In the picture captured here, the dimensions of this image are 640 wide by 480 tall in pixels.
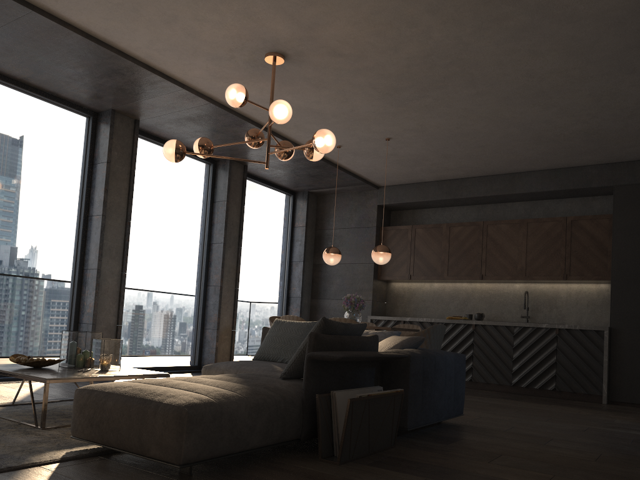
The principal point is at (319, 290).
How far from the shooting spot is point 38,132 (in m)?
5.78

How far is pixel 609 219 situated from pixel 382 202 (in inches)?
129

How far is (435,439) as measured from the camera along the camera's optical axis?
3.79 m

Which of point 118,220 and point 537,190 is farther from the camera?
point 537,190

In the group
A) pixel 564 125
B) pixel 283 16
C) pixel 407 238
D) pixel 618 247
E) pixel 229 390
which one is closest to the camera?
pixel 229 390

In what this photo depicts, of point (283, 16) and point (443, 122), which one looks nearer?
point (283, 16)

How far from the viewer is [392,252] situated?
8.86 meters

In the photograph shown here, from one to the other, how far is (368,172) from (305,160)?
1.08m

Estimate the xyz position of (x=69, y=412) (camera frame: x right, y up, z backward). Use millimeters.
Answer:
(-1738, -849, -3833)

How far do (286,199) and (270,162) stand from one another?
59.8 inches

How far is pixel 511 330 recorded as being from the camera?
750cm

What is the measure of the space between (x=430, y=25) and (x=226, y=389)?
124 inches

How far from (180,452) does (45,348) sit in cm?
416

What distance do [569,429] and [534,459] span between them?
1.52 meters

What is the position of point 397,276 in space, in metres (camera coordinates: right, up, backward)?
(1.24, 0.22, -8.76)

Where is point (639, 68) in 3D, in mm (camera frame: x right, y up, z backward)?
(2684, 1869, -4644)

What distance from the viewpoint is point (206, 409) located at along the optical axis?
8.29ft

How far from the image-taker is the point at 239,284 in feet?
26.0

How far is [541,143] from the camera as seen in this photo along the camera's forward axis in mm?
6542

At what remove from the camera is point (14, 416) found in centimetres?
357

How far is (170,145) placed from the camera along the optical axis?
4526mm

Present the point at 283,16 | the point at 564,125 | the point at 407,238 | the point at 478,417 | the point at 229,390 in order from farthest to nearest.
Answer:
the point at 407,238
the point at 564,125
the point at 478,417
the point at 283,16
the point at 229,390

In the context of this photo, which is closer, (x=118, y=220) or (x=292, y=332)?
(x=292, y=332)
